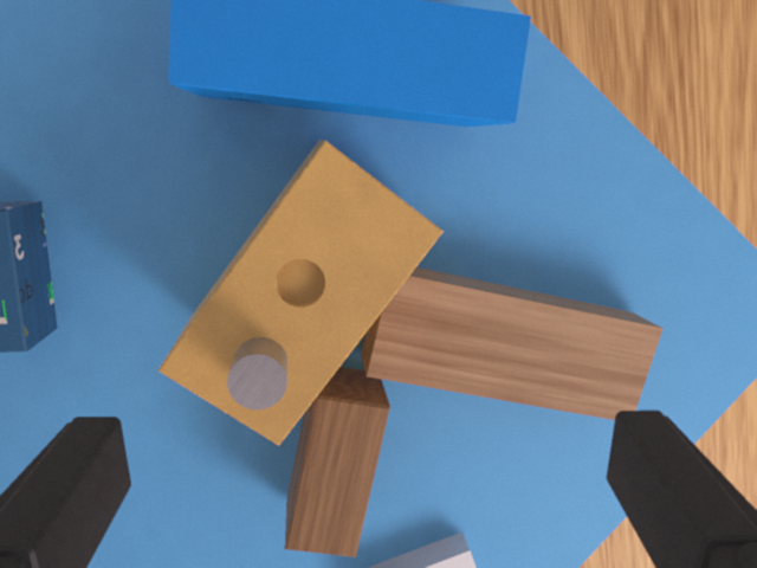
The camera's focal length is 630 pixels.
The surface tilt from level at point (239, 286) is 0°.
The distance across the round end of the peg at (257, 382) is 1.7 cm.
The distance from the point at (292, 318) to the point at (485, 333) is 8.6 cm.
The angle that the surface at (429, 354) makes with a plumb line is 90°.
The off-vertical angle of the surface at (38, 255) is 0°.
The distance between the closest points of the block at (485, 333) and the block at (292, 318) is 0.4 cm.
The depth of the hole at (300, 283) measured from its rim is 0.4 cm.
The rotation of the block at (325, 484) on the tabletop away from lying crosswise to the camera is 78°.
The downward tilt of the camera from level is 75°.
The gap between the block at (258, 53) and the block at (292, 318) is 1.1 cm.
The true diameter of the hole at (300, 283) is 1.5 cm.
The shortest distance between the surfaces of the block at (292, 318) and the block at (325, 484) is 0.7 cm.
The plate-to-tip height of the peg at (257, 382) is 1.6 cm.
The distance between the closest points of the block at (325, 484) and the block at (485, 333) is 0.6 cm.
